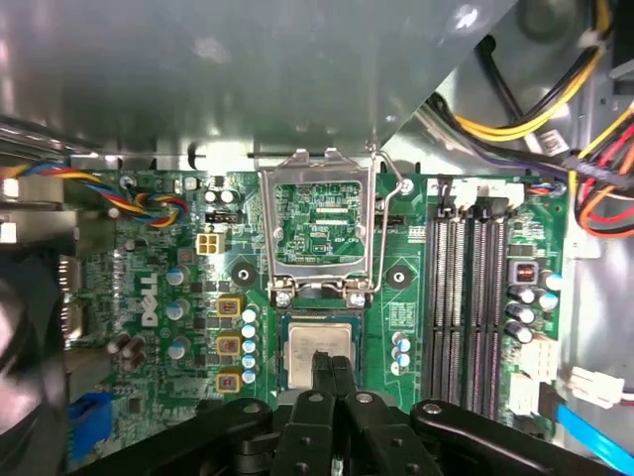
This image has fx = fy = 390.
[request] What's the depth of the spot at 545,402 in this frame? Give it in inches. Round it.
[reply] I'd estimate 7 inches.
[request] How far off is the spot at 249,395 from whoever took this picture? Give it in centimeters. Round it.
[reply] The camera is 20 centimeters from the spot at 249,395.
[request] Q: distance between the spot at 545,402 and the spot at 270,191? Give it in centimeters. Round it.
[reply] The distance is about 16 centimeters.
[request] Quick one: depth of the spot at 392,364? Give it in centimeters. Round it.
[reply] About 19 centimeters.
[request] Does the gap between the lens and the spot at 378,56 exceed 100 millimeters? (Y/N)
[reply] N
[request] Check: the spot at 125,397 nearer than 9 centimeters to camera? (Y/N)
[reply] N
